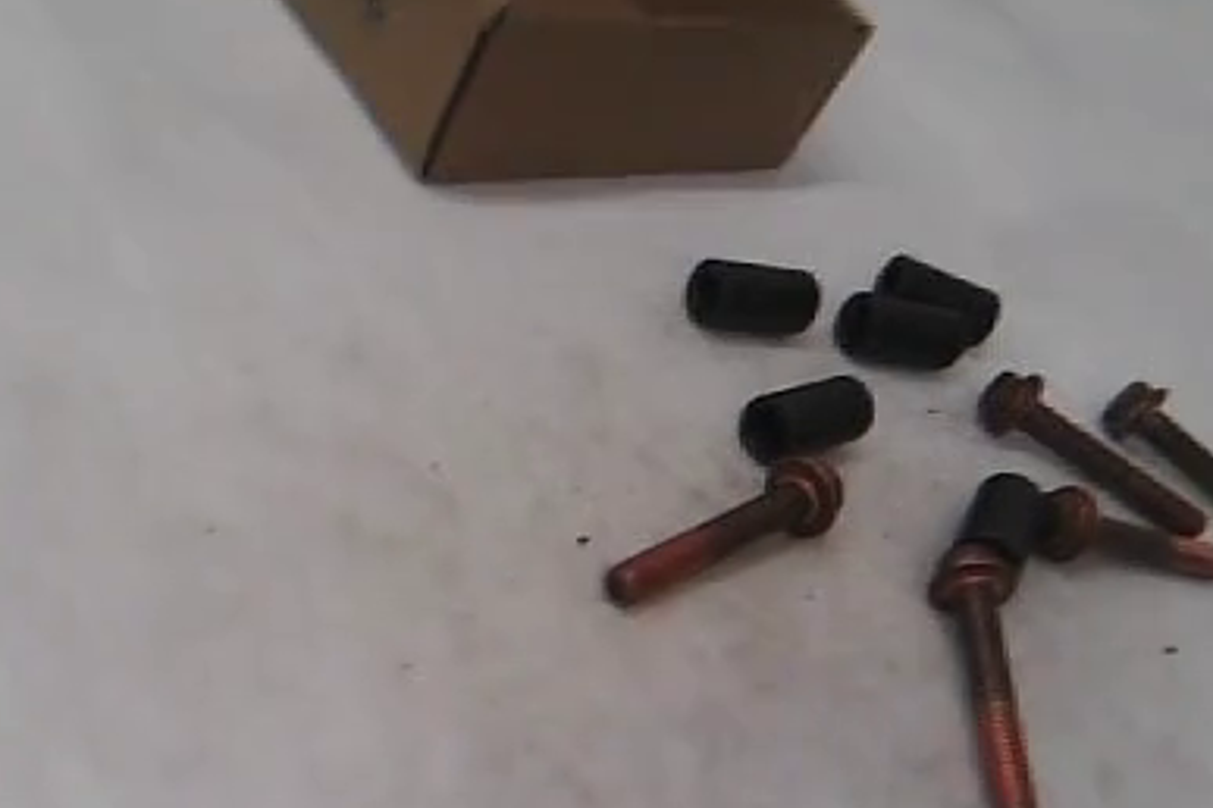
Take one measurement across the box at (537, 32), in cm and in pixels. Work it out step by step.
Actual size ≈ 16.4 cm
Endpoints: (305, 32), (869, 32)
Size in the image = 869 - 305 = 564 px
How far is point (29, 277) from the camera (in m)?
0.323
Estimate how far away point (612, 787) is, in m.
0.296
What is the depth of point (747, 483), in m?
0.378
